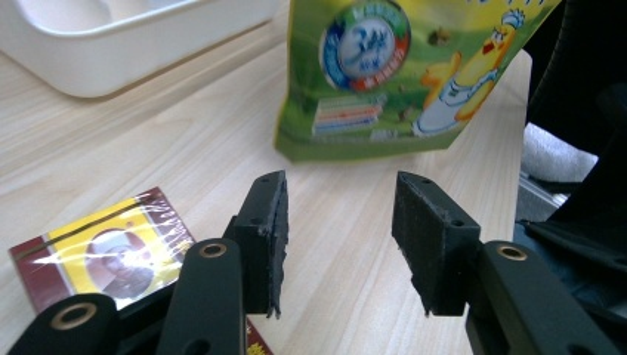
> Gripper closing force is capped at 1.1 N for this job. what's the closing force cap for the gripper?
The closing force is capped at 1.1 N.
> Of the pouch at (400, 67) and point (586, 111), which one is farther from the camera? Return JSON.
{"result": "point (586, 111)"}
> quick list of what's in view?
green and yellow bag, maroon and yellow packet, white tray, black gripper, wooden table
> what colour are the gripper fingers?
The gripper fingers are black.
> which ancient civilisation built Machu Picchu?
the Inca
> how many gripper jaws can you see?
two
